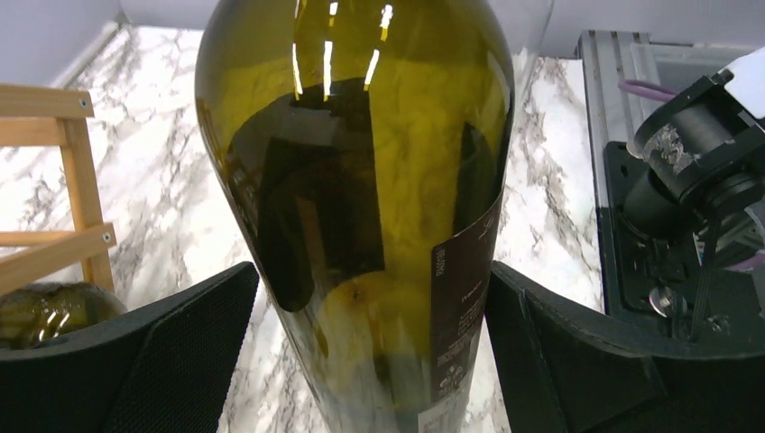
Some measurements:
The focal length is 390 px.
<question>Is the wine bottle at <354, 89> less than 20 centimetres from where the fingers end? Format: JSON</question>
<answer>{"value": true}</answer>
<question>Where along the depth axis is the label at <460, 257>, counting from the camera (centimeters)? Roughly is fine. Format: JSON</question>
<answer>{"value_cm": 9}</answer>
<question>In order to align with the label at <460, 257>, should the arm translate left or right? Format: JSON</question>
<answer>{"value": "right"}</answer>
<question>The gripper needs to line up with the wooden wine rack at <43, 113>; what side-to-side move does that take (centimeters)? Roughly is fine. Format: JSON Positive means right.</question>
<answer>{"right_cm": -22}</answer>
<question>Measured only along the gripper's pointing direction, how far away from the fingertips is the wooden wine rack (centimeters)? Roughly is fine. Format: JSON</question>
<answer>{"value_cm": 14}</answer>
